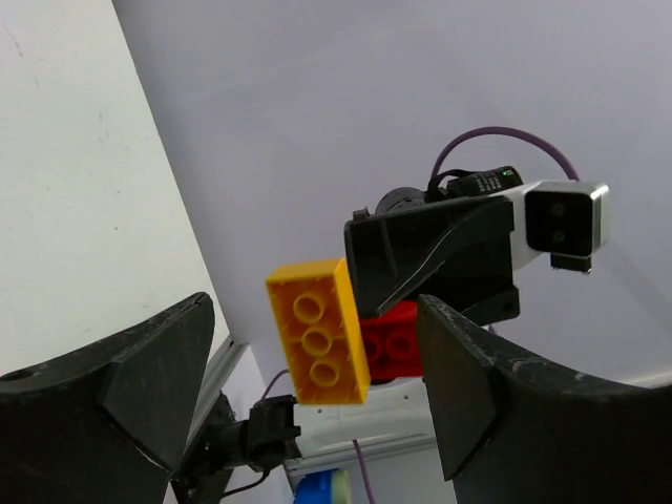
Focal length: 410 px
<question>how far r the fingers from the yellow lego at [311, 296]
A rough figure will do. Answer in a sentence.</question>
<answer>Right now, the yellow lego is 0.02 m from the gripper tips.</answer>
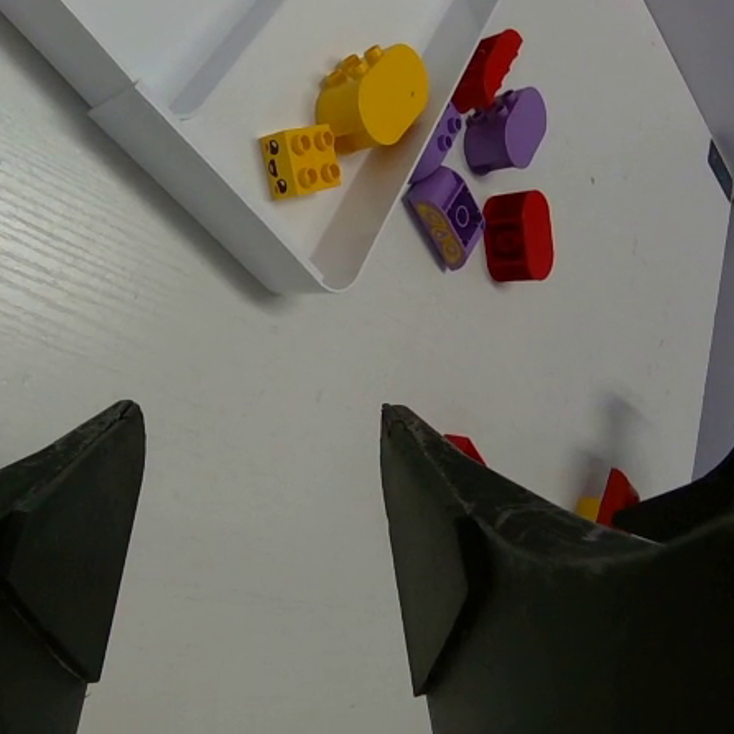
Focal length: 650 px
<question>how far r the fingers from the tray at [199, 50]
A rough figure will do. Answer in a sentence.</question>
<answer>Right now, the tray is 0.21 m from the gripper tips.</answer>
